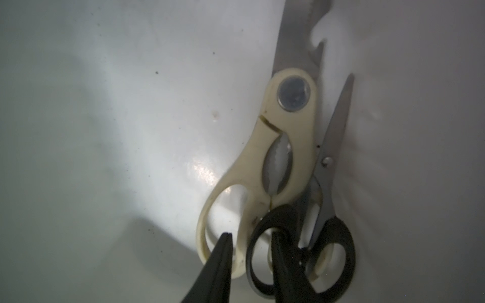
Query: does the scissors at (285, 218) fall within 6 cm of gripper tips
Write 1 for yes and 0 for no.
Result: 1
